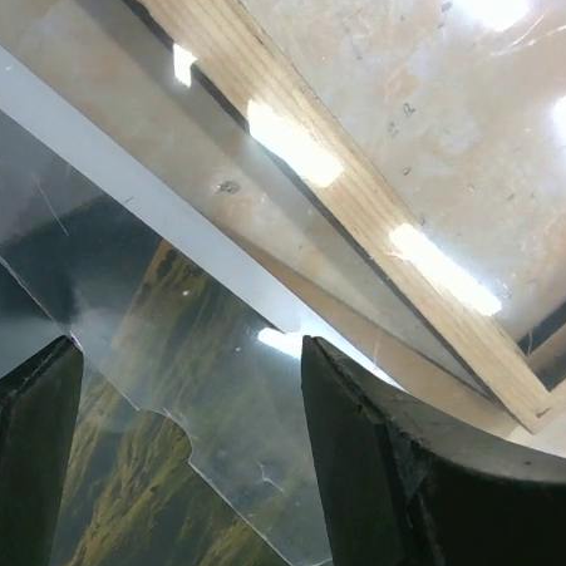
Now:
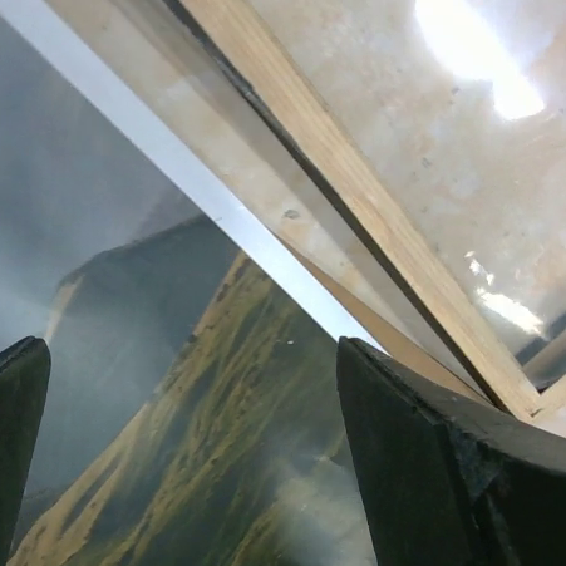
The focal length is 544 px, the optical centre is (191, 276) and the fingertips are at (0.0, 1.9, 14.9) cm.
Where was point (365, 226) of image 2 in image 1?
[325, 201]
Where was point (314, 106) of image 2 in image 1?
[244, 36]
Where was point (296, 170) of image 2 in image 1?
[233, 128]
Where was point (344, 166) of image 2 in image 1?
[294, 120]
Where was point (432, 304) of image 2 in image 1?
[413, 292]
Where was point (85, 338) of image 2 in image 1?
out of view
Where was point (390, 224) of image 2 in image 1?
[360, 194]
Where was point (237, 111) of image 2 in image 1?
[143, 45]
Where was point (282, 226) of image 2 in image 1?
[216, 203]
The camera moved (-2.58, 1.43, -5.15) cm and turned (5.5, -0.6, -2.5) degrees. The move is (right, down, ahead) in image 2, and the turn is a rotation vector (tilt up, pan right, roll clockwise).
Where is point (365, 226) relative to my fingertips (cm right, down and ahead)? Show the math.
Match in image 1: (325, 201)
Lens distortion: small
With the camera's turn undone = (325, 201) rotated by (-5.5, 0.6, 2.5) degrees = (332, 260)
Shift in y = 260 - 226 = 34 px
Pixels from centre = 260 - 276 = -16 px
Depth = (focal length * move down - pixels from centre * move ahead) / shift = (544 * 1.43 - (-16) * (-5.15)) / 34 = (777.92 - 82.4) / 34 = 695.52 / 34 = 20.5 cm
Right of the camera = (x - centre x) * depth / focal length = (365 - 191) * 20.5 / 544 = 6.6 cm
Down from the camera = (y - centre y) * depth / focal length = (226 - 276) * 20.5 / 544 = -1.9 cm
Offset = (right, down, depth) - fingertips = (6.6, -1.9, 20.5) - (0.0, 1.9, 14.9) = (6.6, -3.8, 5.6) cm
Would the fingertips close on that exact spot? no
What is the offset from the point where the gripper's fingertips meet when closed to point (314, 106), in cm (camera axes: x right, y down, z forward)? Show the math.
Match in image 1: (244, 36)
Lens distortion: small
With the camera's turn undone = (244, 36) rotated by (-5.5, 0.6, 2.5) degrees = (257, 98)
Shift in x = 257 - 314 = -57 px
Pixels from centre = 257 - 191 = 66 px
Depth = (focal length * move right - pixels from centre * move ahead) / shift = (544 * (-2.58) - 66 * (-5.15)) / (-57) = (-1403.52 - (-339.9)) / (-57) = -1063.62 / (-57) = 18.7 cm
Right of the camera = (x - centre x) * depth / focal length = (314 - 191) * 18.7 / 544 = 4.2 cm
Down from the camera = (y - centre y) * depth / focal length = (106 - 276) * 18.7 / 544 = -5.8 cm
Offset = (right, down, depth) - fingertips = (4.2, -5.8, 18.7) - (0.0, 1.9, 14.9) = (4.2, -7.7, 3.8) cm
Would the fingertips close on that exact spot? no
